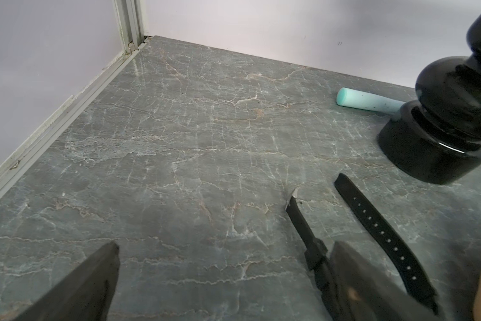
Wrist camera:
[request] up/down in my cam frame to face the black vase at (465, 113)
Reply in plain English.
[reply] Up, in the image.
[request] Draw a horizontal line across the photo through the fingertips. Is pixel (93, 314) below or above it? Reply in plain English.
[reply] In the photo, pixel (93, 314) is below the fingertips.
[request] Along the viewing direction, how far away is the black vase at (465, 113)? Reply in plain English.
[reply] Looks like 198 mm.
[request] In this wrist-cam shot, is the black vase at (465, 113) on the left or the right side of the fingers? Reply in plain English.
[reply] Hmm, right.
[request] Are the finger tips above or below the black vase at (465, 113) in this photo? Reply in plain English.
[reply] In the photo, the finger tips are below the black vase at (465, 113).
